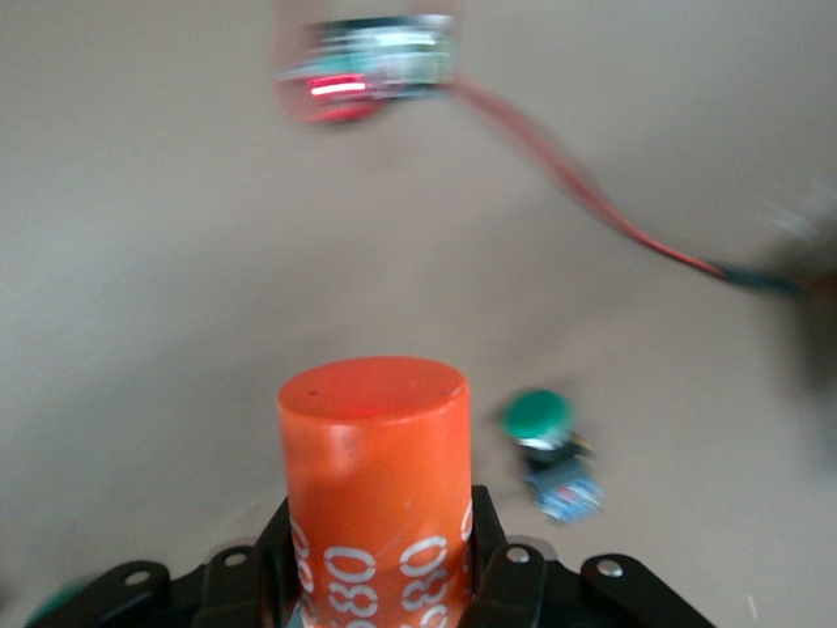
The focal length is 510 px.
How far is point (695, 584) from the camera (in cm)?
37.4
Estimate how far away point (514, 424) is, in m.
0.290
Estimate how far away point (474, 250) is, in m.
0.276
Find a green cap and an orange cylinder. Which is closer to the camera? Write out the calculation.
Green cap: at (539, 412), depth ≈ 29.0 cm
Orange cylinder: at (375, 428), depth ≈ 10.1 cm
Depths: 10.1 < 29.0
Answer: orange cylinder
